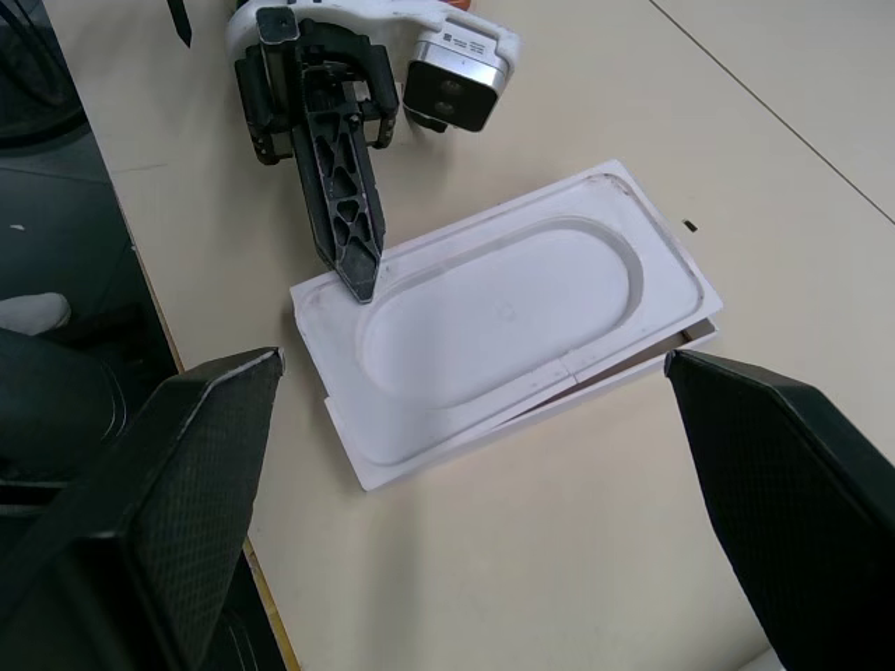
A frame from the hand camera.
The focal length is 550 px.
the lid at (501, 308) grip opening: 9.5 centimetres
